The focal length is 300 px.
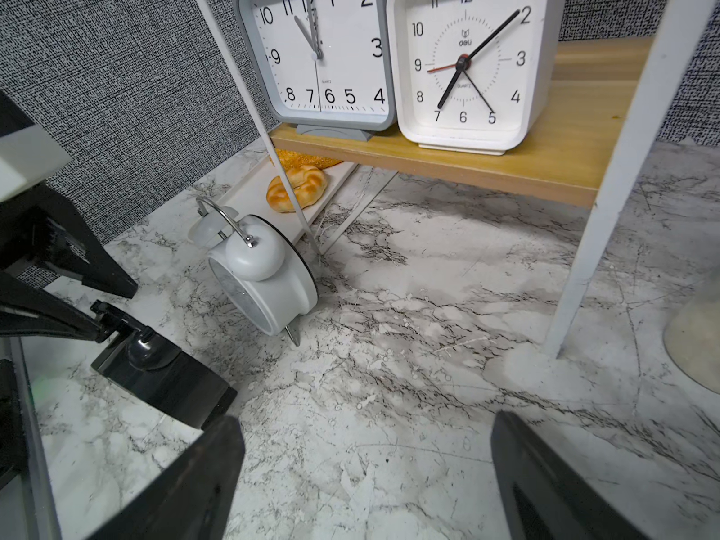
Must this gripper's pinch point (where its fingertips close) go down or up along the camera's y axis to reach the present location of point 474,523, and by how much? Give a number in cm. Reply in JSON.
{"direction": "down", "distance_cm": 11.4}

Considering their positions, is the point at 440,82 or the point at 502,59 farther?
the point at 440,82

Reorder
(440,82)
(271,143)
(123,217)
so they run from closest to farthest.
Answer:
(440,82) < (271,143) < (123,217)

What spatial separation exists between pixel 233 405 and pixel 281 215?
28.6 cm

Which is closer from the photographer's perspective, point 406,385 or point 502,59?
point 502,59

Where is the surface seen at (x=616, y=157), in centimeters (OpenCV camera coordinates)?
(11.4, -4.7, 13.0)

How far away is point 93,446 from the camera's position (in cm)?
32.5

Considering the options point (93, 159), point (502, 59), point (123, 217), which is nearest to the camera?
point (502, 59)

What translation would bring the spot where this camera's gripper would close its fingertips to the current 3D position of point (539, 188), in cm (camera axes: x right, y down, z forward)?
(9.9, -9.2, 7.1)

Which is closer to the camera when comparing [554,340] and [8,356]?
[554,340]

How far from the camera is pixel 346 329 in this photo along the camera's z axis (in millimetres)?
337

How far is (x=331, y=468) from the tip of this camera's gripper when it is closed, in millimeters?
192

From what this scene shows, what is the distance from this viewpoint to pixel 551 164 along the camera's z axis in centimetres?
17.0

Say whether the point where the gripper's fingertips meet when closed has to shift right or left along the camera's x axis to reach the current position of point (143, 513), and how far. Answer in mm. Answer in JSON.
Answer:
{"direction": "left", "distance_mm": 46}

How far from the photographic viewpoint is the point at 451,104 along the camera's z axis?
193 mm

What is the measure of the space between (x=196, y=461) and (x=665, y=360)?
32.9 cm

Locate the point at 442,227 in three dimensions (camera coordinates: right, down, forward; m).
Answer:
(0.110, -0.053, 0.397)

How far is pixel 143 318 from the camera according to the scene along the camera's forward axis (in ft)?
1.435

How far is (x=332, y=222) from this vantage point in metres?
0.465

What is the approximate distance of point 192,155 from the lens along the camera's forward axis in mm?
732

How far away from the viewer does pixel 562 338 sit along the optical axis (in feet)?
0.770

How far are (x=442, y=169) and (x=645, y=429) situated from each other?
8.94 inches

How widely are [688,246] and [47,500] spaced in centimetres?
66.3

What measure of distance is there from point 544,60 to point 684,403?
248 mm

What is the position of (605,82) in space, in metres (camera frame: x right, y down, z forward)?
(0.177, -0.126, 0.209)

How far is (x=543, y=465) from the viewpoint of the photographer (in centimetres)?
7.1

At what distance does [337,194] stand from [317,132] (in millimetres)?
234
